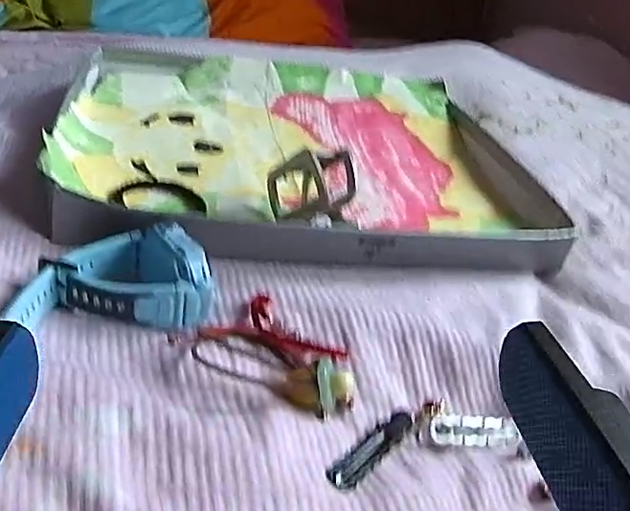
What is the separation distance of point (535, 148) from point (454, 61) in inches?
7.21

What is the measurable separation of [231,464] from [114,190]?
0.649ft

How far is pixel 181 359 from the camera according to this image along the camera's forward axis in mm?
249

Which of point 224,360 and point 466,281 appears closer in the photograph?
point 224,360

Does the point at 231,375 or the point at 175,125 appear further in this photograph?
the point at 175,125

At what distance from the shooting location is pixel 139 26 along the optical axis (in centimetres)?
114.8

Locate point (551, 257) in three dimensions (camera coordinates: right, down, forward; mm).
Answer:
(162, 6, 383)

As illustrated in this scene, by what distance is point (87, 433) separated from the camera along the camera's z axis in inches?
7.59

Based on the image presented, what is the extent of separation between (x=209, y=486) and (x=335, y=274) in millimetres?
161

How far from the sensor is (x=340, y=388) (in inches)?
9.78

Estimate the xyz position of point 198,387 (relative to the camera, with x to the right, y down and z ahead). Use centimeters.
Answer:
(-4.7, 5.6, 23.8)

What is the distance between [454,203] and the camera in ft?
1.46

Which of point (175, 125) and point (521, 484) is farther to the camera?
point (175, 125)

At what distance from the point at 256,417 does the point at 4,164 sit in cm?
22.5

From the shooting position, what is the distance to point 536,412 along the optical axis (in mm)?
101

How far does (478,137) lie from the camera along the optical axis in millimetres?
511

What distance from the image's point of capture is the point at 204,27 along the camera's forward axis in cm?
120.1

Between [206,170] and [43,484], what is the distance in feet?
0.86

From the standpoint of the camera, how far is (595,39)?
4.188 feet

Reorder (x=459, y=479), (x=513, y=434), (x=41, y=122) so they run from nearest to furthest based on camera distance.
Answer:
1. (x=459, y=479)
2. (x=513, y=434)
3. (x=41, y=122)

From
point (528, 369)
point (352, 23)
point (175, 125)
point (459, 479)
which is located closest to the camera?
point (528, 369)

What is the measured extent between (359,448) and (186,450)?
0.07 meters

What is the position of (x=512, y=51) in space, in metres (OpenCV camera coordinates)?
(0.476, -0.465, 1.274)
